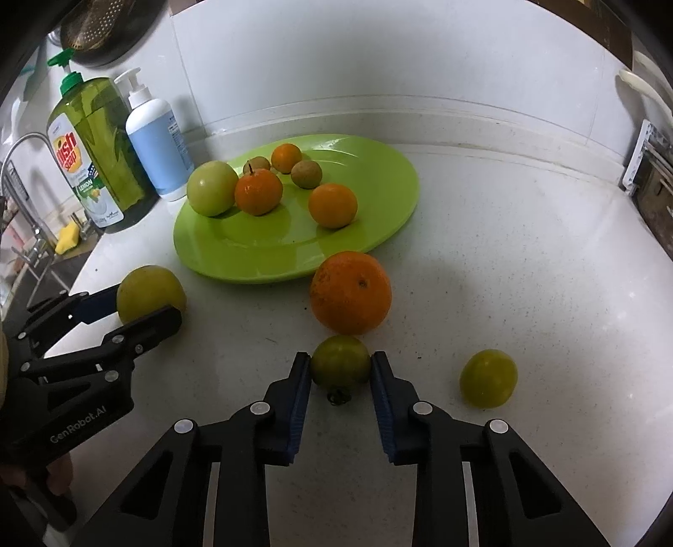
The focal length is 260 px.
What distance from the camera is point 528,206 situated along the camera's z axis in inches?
7.77

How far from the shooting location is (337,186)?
0.169 m

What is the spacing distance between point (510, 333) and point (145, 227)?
1.221 ft

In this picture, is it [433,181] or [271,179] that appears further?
[433,181]

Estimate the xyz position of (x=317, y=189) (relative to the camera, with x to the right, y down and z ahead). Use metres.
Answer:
(-0.016, -0.070, 0.172)

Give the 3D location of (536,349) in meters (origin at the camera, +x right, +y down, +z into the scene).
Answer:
(0.119, 0.036, 0.122)

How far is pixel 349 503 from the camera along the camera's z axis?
0.090 metres

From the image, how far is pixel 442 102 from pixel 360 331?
298 millimetres

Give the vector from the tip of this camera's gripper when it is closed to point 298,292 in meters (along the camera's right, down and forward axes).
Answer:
(-0.027, -0.034, 0.034)

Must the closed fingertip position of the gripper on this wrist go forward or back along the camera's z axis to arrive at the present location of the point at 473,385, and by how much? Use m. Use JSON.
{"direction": "back", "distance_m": 0.027}

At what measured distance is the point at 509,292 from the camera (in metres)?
0.147

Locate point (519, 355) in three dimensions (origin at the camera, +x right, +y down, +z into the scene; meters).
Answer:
(0.105, 0.039, 0.122)

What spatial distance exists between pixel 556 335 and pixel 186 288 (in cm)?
26.7

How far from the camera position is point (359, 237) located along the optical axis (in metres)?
0.163

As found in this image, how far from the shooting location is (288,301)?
0.160m

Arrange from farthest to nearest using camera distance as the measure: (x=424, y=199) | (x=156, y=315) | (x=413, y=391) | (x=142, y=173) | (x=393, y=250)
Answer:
(x=142, y=173) > (x=424, y=199) > (x=393, y=250) > (x=156, y=315) > (x=413, y=391)

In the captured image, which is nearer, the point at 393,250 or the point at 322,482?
the point at 322,482

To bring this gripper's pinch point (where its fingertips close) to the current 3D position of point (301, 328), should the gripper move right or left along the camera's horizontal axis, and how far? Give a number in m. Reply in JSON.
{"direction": "left", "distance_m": 0.023}

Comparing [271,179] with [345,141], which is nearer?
[271,179]

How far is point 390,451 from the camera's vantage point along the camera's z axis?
6.9cm

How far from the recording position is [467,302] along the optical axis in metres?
0.147

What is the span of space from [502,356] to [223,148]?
1.216ft

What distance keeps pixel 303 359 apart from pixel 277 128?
0.285 metres

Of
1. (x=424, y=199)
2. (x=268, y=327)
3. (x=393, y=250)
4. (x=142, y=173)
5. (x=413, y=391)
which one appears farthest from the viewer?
(x=142, y=173)

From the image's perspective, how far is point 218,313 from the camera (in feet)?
0.524

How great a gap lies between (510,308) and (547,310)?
3.3cm

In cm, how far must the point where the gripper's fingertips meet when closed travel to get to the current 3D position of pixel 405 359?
3.3
